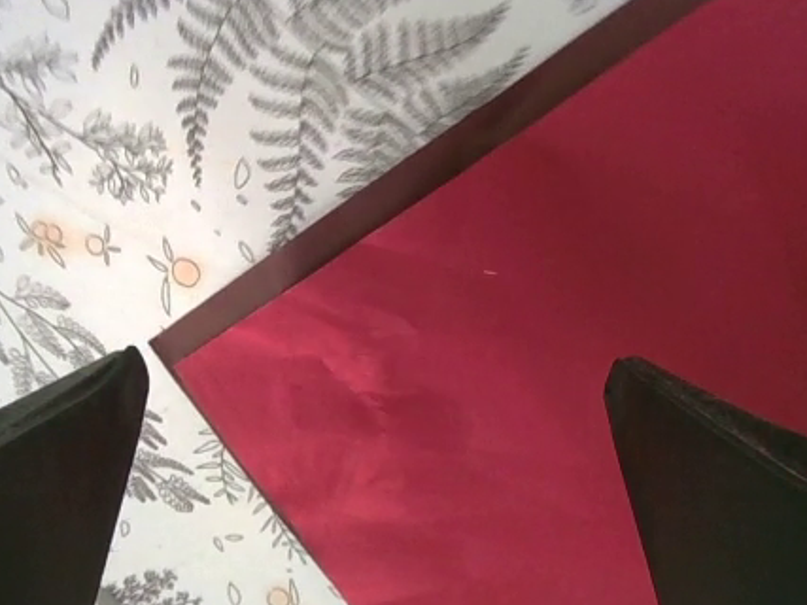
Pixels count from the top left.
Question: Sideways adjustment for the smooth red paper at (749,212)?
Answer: Right: 10.1 cm.

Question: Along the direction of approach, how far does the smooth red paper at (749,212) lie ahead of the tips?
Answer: 6.1 cm.

